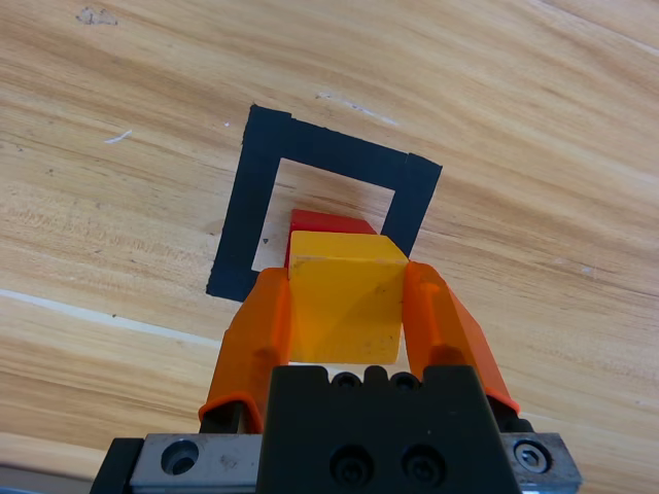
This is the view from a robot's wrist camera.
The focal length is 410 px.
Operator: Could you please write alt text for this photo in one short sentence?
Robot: A gripper with orange fingers holds a yellow block in front of a red one, near a black square outline.
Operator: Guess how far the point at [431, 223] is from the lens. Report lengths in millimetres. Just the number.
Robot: 221
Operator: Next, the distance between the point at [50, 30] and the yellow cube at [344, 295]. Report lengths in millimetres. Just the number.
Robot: 182
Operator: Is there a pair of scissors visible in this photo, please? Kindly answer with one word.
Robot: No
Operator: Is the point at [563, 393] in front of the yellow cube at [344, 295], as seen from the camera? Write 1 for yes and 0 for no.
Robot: 0
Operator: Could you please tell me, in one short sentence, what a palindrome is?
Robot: A palindrome is a word or phrase that reads the same forwards and backwards.
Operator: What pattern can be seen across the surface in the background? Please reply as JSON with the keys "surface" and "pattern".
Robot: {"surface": "tabletop", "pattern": "wood grain"}
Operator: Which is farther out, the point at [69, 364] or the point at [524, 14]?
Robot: point at [69, 364]
